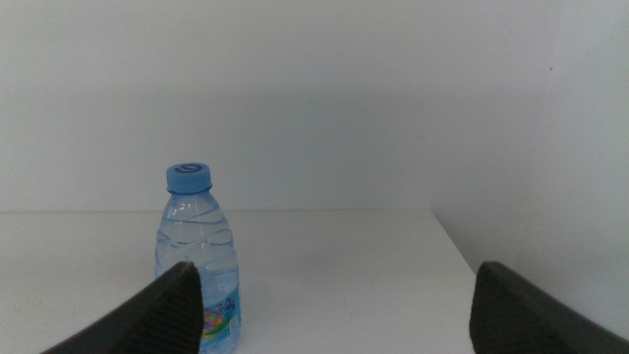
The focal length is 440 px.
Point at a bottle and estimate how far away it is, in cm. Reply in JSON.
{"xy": [195, 240], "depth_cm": 32.4}
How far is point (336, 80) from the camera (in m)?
0.585
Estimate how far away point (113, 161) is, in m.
0.613
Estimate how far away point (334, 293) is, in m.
0.460
